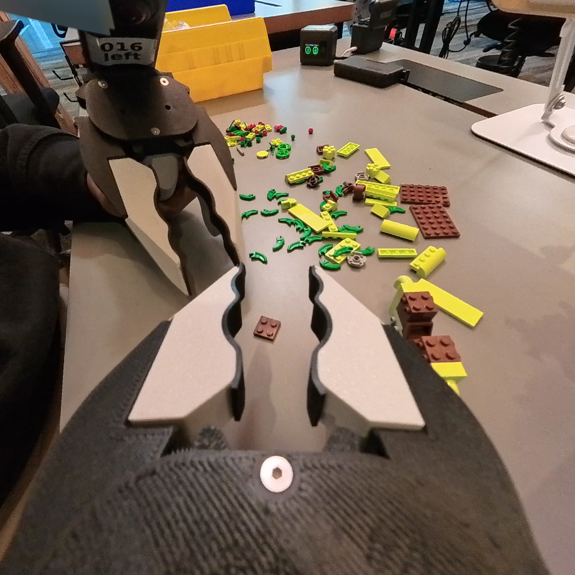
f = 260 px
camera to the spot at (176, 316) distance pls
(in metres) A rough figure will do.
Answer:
I'd say 0.09 m.
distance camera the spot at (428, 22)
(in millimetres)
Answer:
The spot at (428, 22) sits about 1931 mm away.
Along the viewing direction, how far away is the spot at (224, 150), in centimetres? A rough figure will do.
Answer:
I'd say 21 cm.
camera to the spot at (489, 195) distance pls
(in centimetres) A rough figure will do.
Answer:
29 cm, roughly.
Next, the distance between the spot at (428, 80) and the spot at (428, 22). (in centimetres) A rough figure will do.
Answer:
Roughly 215 cm.
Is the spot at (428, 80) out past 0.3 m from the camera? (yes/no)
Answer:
yes
